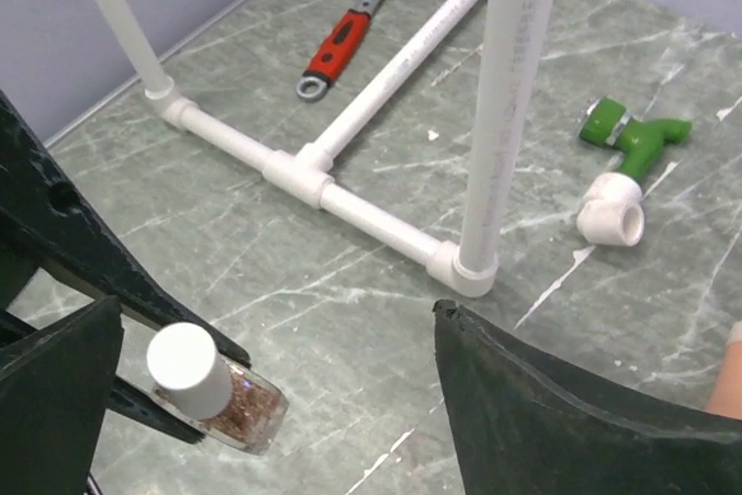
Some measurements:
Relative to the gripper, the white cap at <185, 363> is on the left.
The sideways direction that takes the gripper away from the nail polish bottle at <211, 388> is right.
